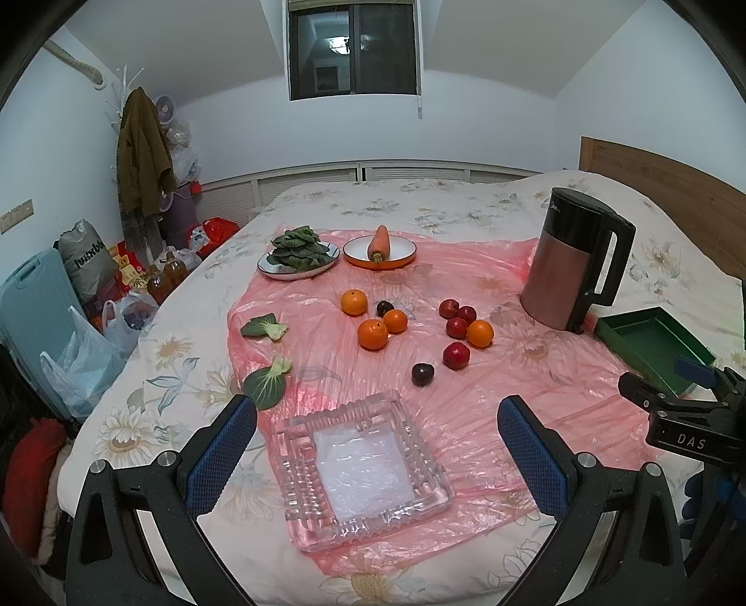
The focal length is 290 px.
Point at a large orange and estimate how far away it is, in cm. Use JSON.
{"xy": [371, 333], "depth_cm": 39.7}
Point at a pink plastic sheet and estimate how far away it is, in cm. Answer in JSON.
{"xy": [565, 375], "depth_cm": 33.1}
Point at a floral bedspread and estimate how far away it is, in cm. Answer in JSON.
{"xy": [177, 379], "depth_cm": 34.4}
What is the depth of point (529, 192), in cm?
114.5
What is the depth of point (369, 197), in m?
1.145
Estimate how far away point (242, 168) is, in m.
1.793
